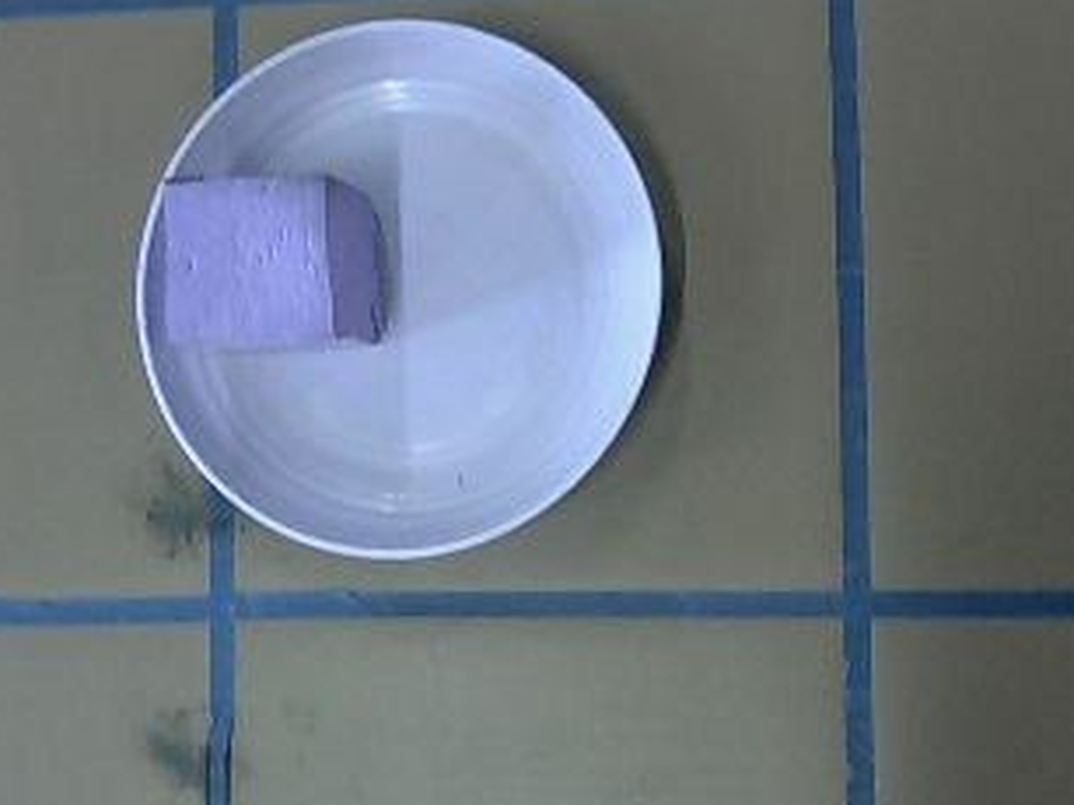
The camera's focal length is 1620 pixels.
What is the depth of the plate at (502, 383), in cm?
60.1
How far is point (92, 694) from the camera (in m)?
0.623
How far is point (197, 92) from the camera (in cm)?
64.0
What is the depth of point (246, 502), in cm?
59.7
